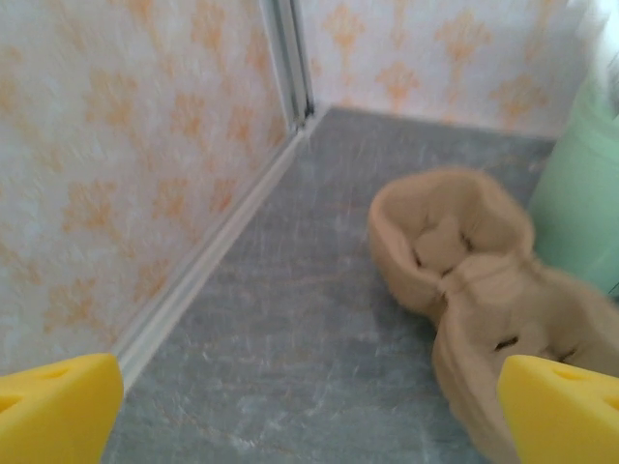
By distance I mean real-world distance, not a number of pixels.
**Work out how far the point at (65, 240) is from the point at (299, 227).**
21.6 cm

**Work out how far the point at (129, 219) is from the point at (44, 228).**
8.1 cm

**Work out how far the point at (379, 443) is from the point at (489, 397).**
10.2 cm

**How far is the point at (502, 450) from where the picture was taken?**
19.9 cm

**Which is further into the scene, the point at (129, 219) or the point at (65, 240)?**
the point at (129, 219)

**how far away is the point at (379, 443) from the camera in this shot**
26.9 cm

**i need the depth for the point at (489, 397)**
20.2 cm

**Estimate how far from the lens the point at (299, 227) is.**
40.7 cm

